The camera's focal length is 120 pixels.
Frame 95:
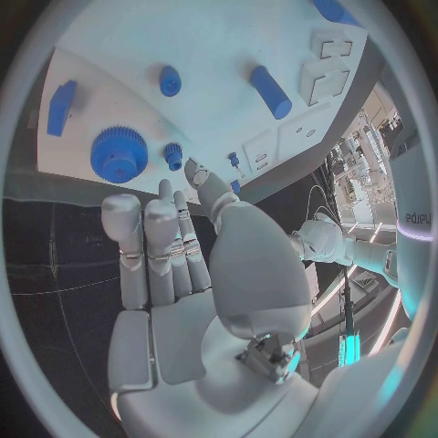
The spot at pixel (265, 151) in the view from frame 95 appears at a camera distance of 21 centimetres.
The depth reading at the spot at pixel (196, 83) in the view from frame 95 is 7 centimetres.
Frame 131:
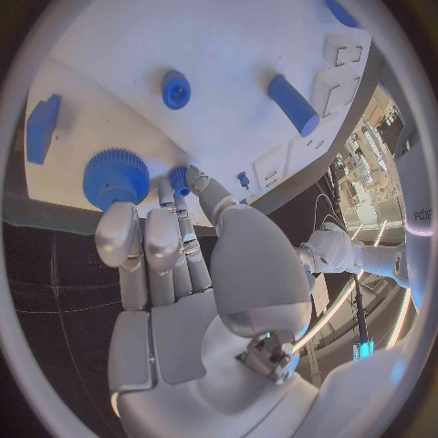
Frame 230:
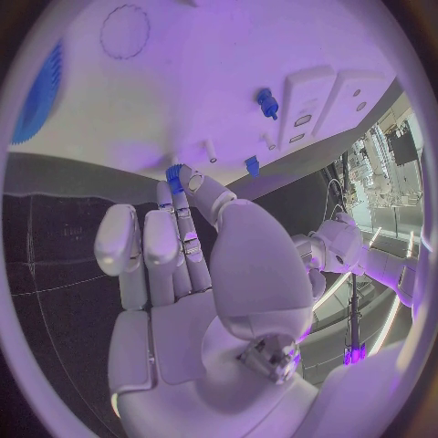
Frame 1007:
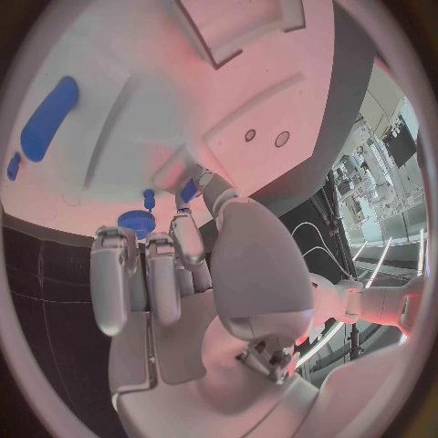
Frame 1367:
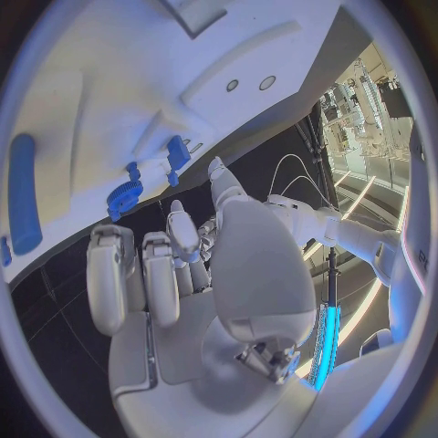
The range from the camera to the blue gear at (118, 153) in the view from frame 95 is 9 centimetres.
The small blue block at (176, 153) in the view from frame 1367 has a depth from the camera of 12 centimetres.
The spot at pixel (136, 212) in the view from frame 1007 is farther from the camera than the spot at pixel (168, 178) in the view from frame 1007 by 3 centimetres.
